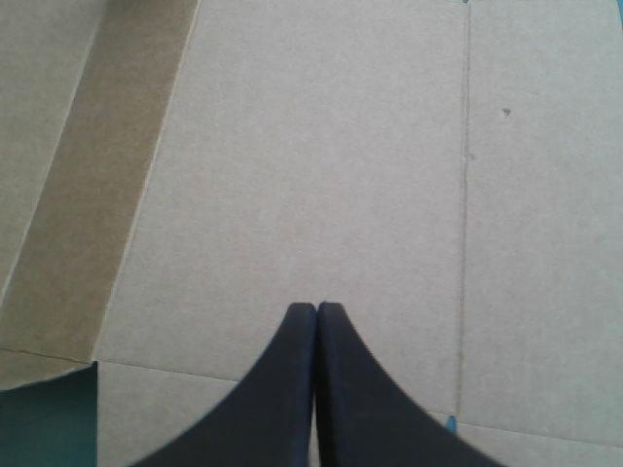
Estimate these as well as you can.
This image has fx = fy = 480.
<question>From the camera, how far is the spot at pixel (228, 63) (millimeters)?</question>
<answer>Approximately 344 mm.</answer>
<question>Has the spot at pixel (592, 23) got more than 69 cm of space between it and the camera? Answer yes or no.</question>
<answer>No.</answer>
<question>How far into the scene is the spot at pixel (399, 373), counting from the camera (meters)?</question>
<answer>Approximately 0.250 m.</answer>
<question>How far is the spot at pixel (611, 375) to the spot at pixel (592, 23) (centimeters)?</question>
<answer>Approximately 23.0 cm.</answer>
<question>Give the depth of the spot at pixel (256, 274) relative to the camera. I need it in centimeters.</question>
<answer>Approximately 27.3 cm.</answer>
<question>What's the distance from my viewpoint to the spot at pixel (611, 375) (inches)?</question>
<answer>Approximately 9.5 in.</answer>
